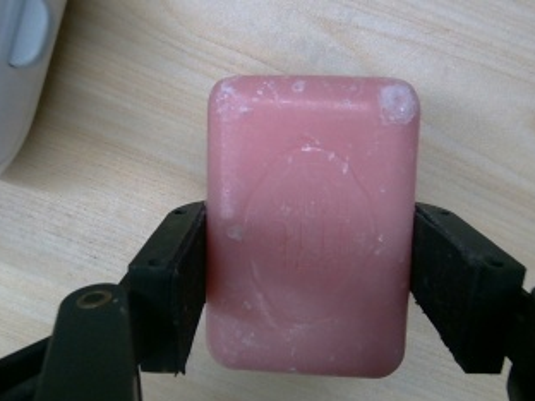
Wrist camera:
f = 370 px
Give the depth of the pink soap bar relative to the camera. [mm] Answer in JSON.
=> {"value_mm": 81}
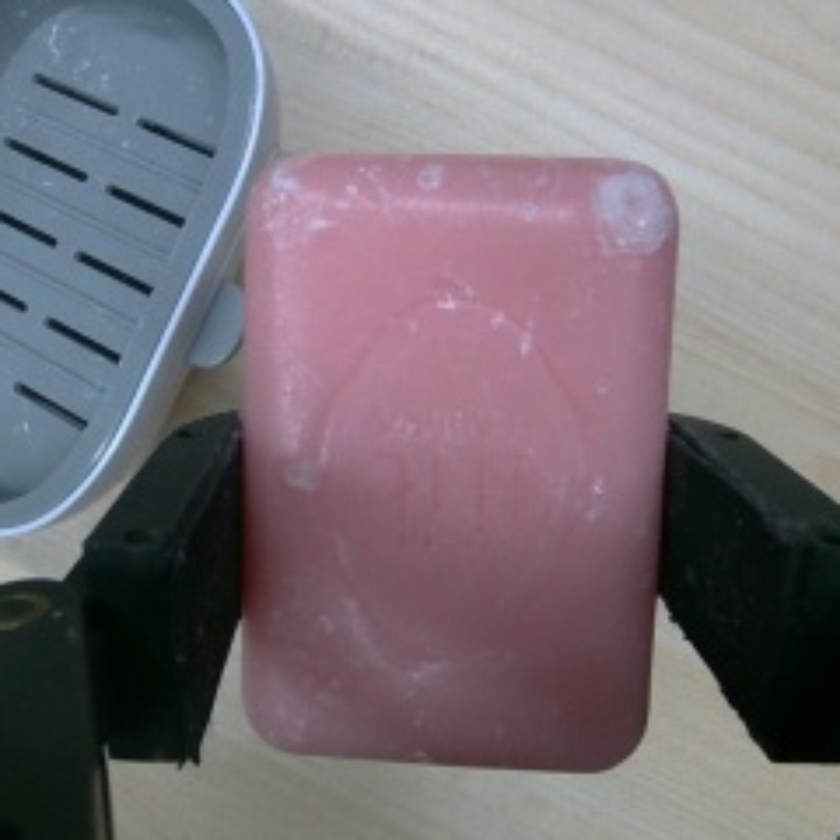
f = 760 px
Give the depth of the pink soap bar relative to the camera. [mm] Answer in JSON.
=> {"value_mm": 82}
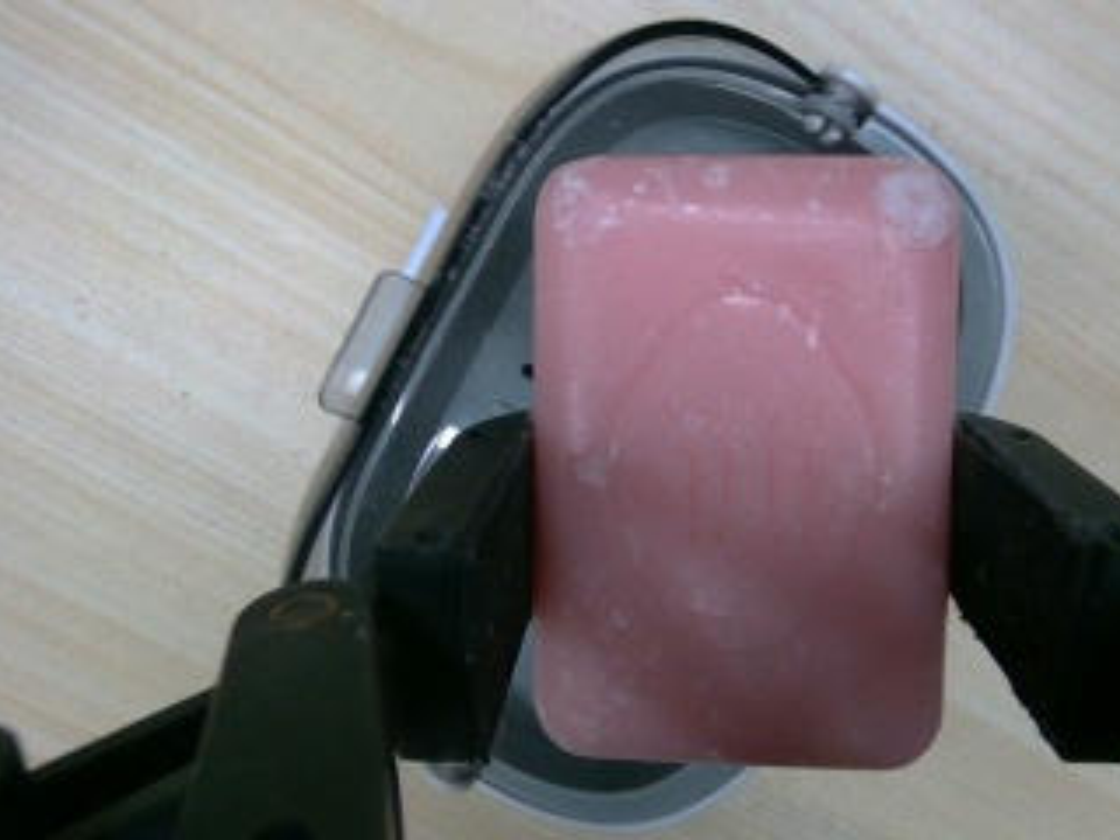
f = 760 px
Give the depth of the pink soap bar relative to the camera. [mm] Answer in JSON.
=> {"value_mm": 80}
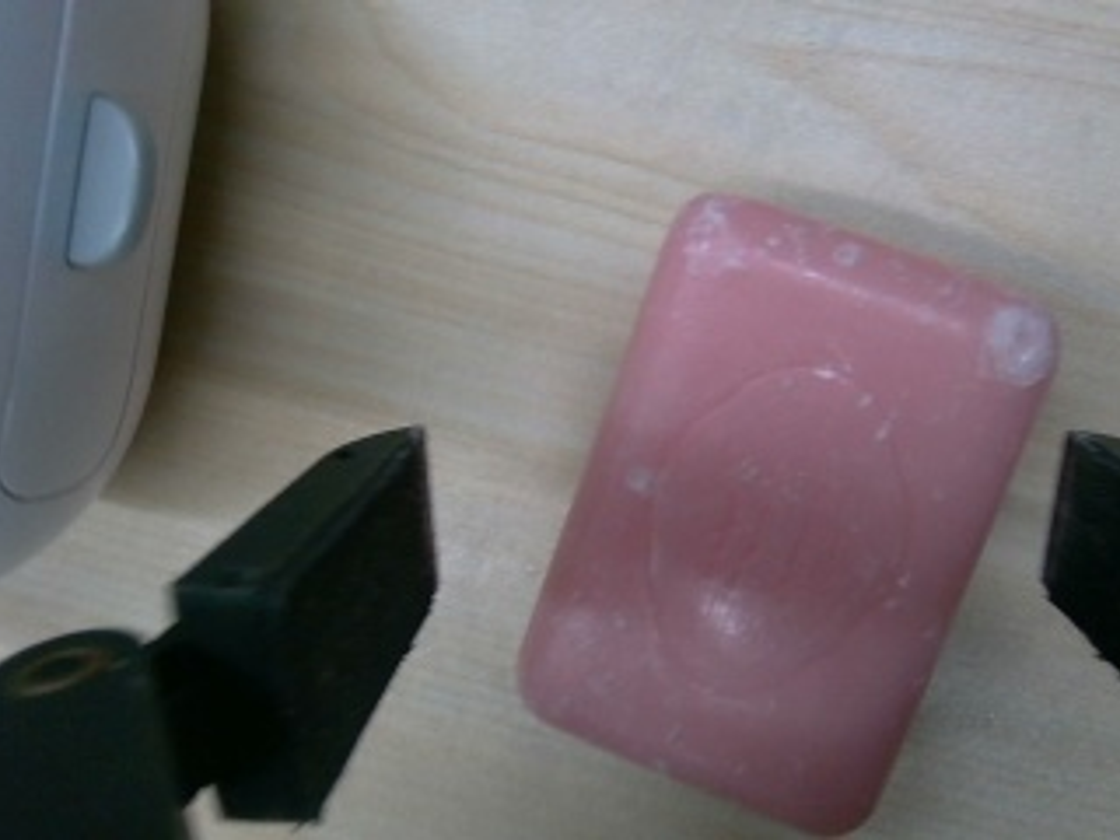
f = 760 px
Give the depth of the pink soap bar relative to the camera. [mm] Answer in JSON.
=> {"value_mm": 95}
